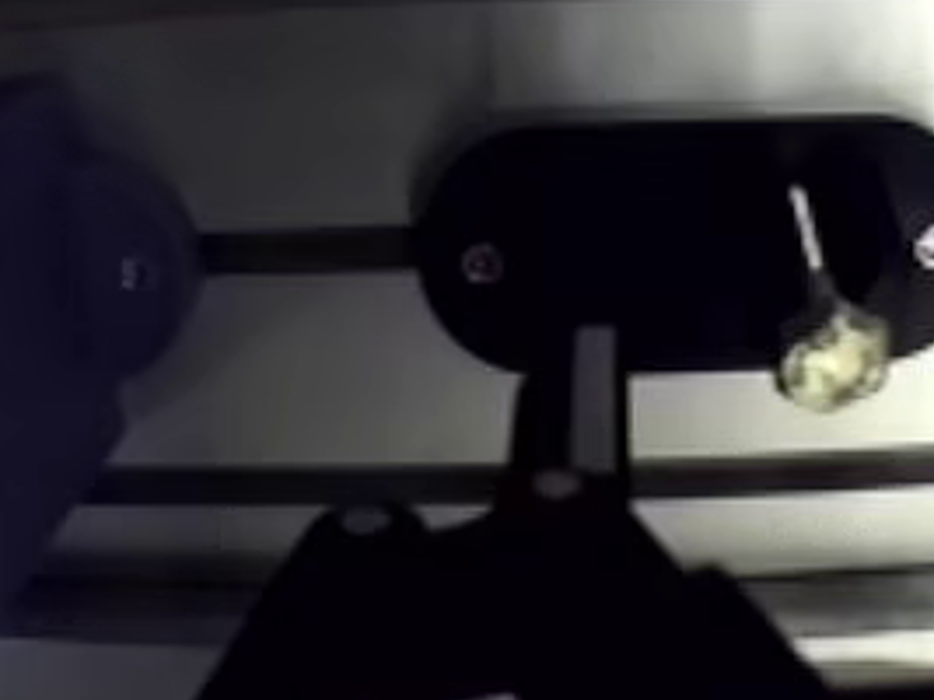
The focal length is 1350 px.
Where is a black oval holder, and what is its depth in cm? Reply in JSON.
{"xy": [617, 225], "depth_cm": 23.1}
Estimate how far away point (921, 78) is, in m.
0.237
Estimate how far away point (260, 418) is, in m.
0.259
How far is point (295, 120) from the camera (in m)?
0.240
